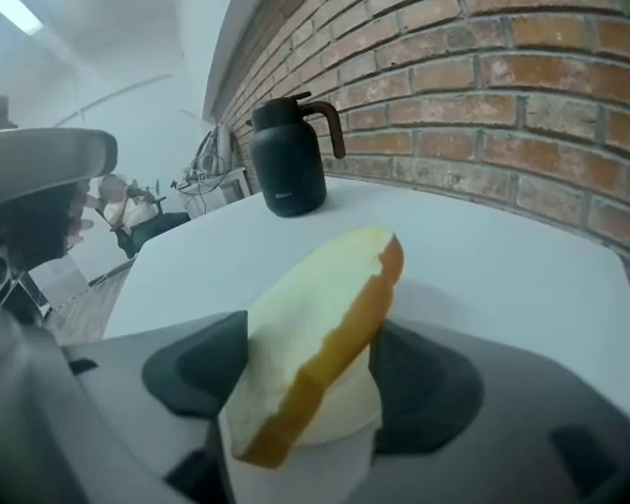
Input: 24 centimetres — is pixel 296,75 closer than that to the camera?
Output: No
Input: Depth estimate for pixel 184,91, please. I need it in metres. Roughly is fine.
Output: 1.39 metres
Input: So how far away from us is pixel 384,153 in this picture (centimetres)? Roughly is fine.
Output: 37 centimetres
